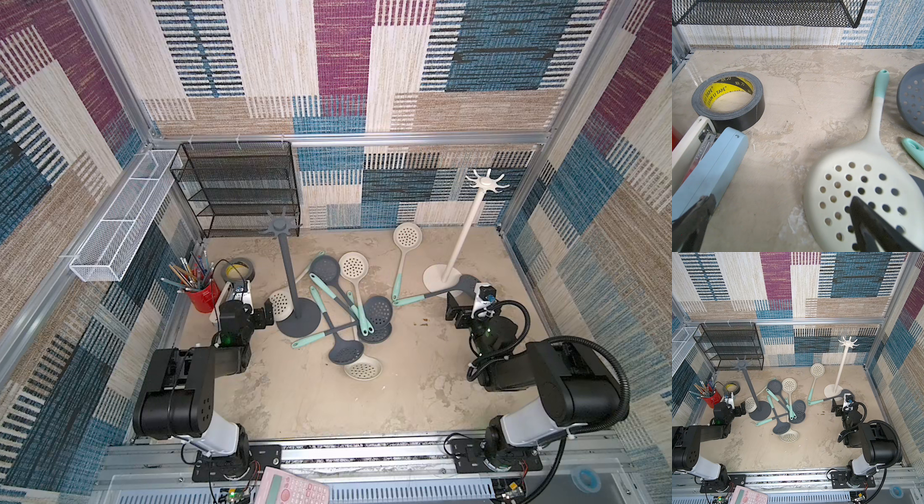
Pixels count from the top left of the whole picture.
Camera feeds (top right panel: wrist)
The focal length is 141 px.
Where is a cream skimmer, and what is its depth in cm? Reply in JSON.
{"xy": [858, 187], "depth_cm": 12.4}
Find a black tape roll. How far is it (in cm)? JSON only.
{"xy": [728, 98], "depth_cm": 24.5}
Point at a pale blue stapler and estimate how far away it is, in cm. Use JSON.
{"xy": [708, 170], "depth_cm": 13.6}
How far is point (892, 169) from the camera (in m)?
0.123
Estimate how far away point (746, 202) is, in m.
0.150
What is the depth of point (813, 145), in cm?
18.8
